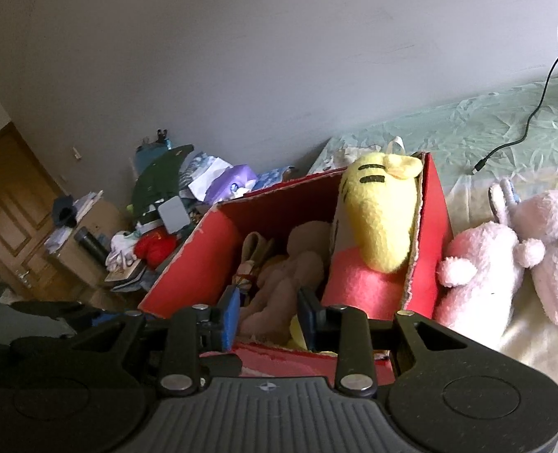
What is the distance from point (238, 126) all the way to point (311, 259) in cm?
67.2

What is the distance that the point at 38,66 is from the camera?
3.453 feet

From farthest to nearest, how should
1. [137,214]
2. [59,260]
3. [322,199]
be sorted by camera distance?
[59,260] → [137,214] → [322,199]

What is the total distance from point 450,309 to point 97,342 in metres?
0.20

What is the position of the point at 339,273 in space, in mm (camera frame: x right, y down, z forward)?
(40, 31, 199)

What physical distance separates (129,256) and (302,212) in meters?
0.67

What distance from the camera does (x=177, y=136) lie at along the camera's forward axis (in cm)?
100.2

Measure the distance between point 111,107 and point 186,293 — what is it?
1045mm

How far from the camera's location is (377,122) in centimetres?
66.0

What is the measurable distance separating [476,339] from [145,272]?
78.3 cm

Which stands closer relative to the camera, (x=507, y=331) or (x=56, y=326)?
(x=56, y=326)

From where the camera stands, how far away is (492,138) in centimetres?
38.5

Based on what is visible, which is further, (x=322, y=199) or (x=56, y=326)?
(x=322, y=199)

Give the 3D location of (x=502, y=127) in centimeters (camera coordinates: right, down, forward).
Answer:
(37.2, -16.0, 38.9)

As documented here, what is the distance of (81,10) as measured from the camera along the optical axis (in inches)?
28.13

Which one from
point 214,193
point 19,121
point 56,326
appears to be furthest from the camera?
point 19,121

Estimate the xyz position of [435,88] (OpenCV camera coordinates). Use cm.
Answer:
(33.1, -28.5, 53.5)

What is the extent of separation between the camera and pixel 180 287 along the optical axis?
0.36 metres

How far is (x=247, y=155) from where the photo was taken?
92.7 centimetres

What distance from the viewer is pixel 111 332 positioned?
0.08 meters

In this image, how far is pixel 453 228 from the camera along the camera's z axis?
32.3cm

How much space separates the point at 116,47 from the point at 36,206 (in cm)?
198.6

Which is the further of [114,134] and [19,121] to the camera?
[19,121]
